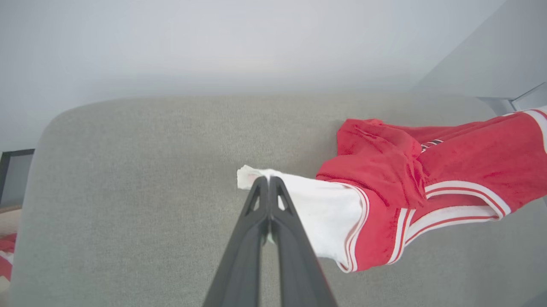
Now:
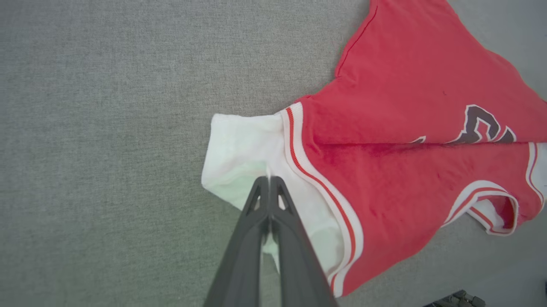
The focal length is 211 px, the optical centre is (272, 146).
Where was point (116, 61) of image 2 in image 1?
[210, 252]
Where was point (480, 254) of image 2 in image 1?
out of view
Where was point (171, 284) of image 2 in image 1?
out of view
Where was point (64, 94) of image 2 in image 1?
[187, 275]
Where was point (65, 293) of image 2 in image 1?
out of view
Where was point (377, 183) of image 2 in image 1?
out of view
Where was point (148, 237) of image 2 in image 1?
out of view
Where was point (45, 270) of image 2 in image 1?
out of view
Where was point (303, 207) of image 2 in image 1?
out of view
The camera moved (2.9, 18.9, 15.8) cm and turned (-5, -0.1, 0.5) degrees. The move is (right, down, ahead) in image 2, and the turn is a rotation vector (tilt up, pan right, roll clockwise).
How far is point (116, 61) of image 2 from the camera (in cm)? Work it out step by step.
Same point in image 1: (210, 252)
Lens distortion: small
With the camera's turn undone = (210, 252) rotated by (5, 0.1, -0.5) degrees = (214, 230)
Shift in y = 230 - 61 = 169 px
Pixels from centre = 230 - 146 = 84 px
Depth = (focal length * move down - pixels from centre * move ahead) / shift = (211 * 18.9 - 84 * 15.8) / 169 = (3987.9 - 1327.2) / 169 = 2660.7 / 169 = 15.7 cm
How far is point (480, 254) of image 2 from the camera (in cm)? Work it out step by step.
Same point in image 1: out of view, so can't triangulate
Estimated depth: about 19.7 cm
